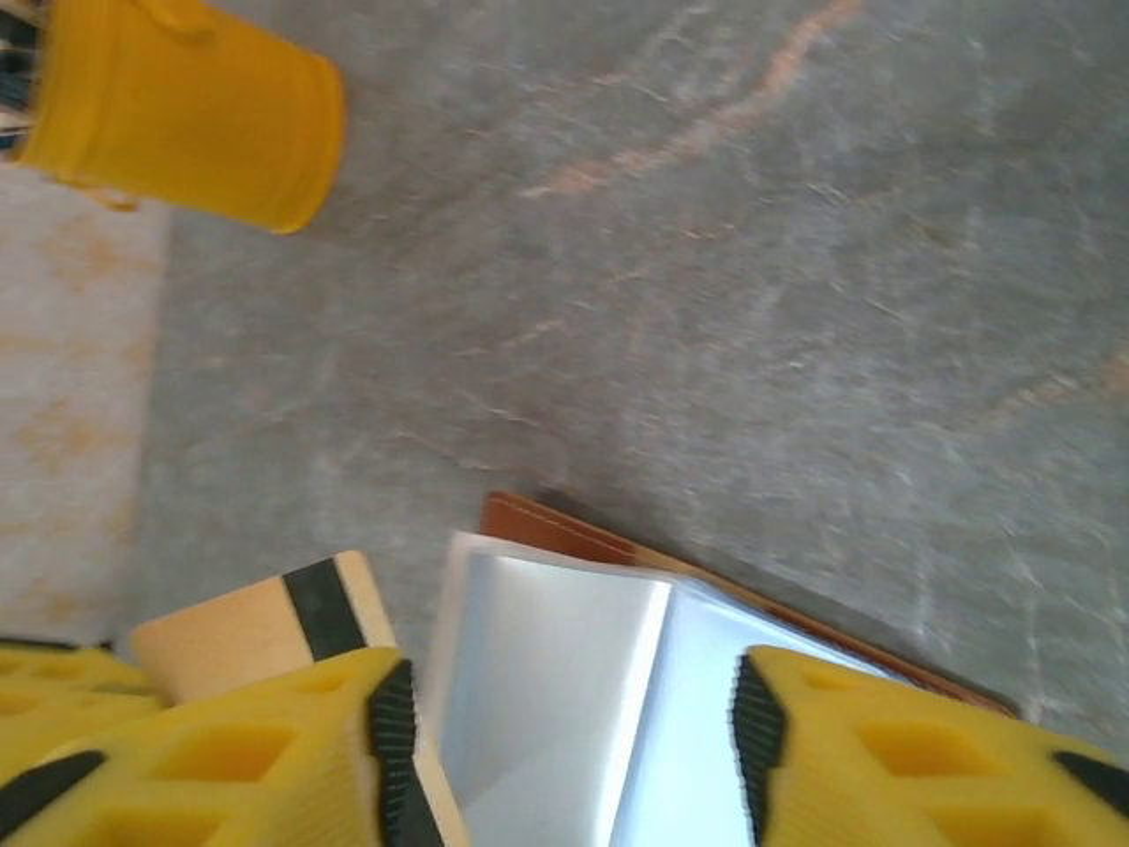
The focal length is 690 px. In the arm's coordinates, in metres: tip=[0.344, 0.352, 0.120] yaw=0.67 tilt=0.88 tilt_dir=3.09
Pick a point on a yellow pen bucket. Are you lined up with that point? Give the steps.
Yellow pen bucket: at (170, 101)
Where the gripper would land, going straight down: (852, 587)
Gap right in the picture ≈ -0.234 m
Gap up in the picture ≈ 0.178 m
Picture right, in the arm's axes = (cos(yaw), sin(yaw)) = (cos(0.67), sin(0.67)) = (0.784, 0.621)
Picture up, in the arm's axes = (-sin(yaw), cos(yaw)) = (-0.621, 0.784)
Move = gap right · picture right + gap up · picture up = -0.234 · (0.784, 0.621) + 0.178 · (-0.621, 0.784) = (-0.294, -0.006) m
Goal = tip + move = (0.344, 0.352) + (-0.294, -0.006) = (0.050, 0.346) m
Length of the move = √((-0.294)² + (-0.006)²) = 0.294 m
Lined up (within 0.02 m)? 0.294 ≥ 0.02, so no
